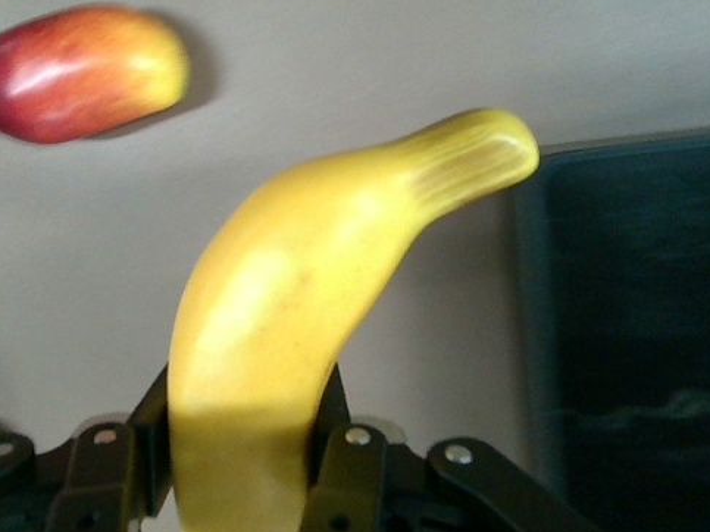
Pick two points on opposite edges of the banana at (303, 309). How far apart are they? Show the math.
Real size ≈ 9.9 cm
Edges: (176, 506), (421, 129)
Size in the image = √((421 - 176)² + (506 - 129)²) = 450 px
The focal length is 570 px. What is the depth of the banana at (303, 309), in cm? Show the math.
Distance from the camera = focal length × real size / size in the image = 570 × 9.9 / 450 = 12.5 cm
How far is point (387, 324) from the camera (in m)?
0.32
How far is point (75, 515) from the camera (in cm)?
8.6
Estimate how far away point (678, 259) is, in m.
0.28
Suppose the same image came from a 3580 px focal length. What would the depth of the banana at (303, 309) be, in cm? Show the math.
Distance from the camera = focal length × real size / size in the image = 3580 × 9.9 / 450 = 78.8 cm
